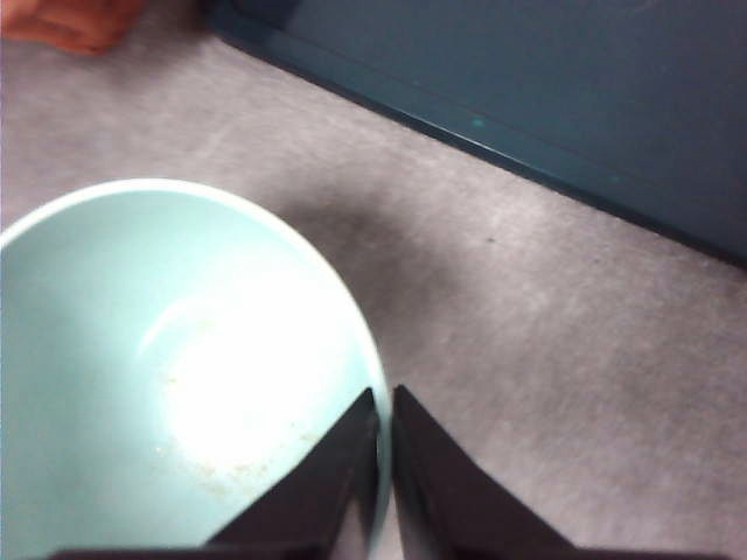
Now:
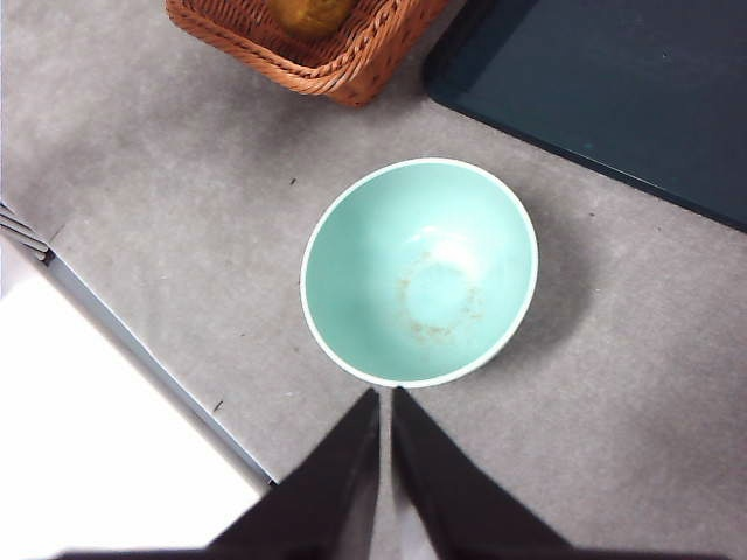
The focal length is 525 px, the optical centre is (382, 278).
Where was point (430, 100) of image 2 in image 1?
[216, 42]
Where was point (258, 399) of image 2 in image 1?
out of view
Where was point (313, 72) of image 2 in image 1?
out of view
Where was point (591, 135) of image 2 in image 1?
[480, 103]
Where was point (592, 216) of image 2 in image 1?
[491, 243]
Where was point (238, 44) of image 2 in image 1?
out of view
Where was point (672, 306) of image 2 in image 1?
[626, 394]
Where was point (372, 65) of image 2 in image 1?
out of view
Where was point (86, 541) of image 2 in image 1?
out of view
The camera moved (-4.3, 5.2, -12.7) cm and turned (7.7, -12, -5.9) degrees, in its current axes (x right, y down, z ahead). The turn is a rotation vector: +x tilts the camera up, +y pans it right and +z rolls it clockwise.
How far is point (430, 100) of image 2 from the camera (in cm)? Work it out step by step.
Same point in image 1: (216, 42)
Lens distortion: small
Without the rotation = (216, 42) rotated by (-7.7, 12, 5.9) degrees = (355, 121)
Shift in x = 355 - 430 = -75 px
Pixels from centre = 355 - 382 = -27 px
Depth = (focal length * move right - pixels from centre * move ahead) / shift = (525 * (-4.3) - (-27) * (-12.7)) / (-75) = (-2257.5 - 342.9) / (-75) = -2600.4 / (-75) = 34.7 cm
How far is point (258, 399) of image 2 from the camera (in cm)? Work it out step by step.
Same point in image 1: out of view, so can't triangulate
Depth: about 32.1 cm
